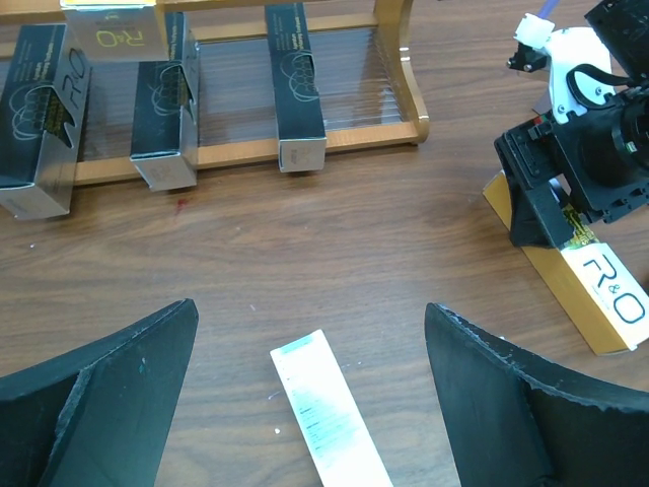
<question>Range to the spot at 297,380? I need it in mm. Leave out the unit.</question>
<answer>293</answer>
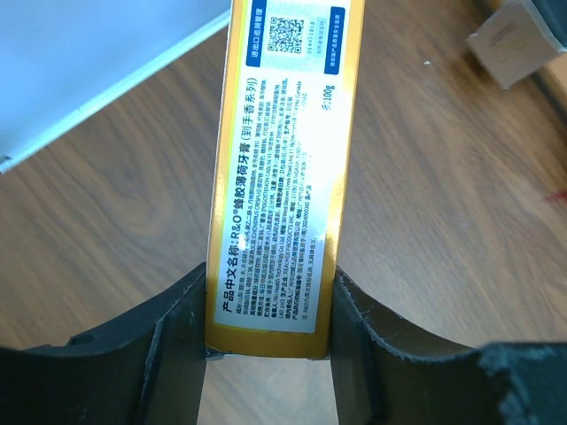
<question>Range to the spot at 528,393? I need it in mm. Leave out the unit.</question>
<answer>30</answer>
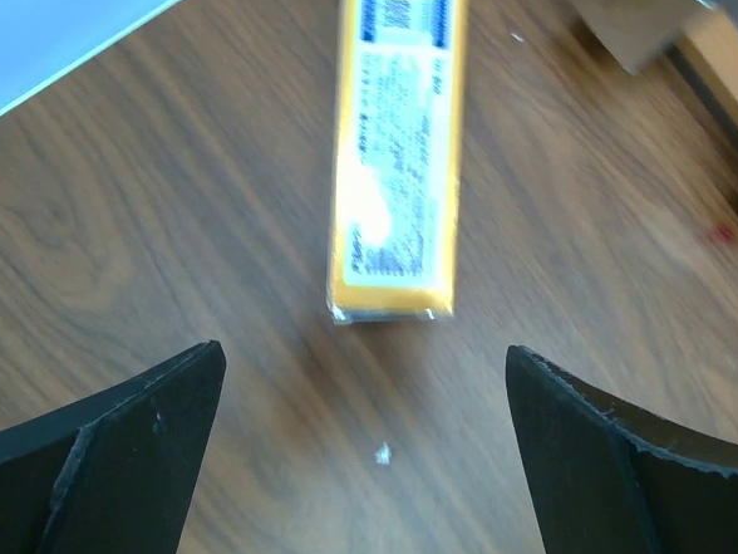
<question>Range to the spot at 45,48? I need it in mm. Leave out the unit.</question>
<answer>220</answer>
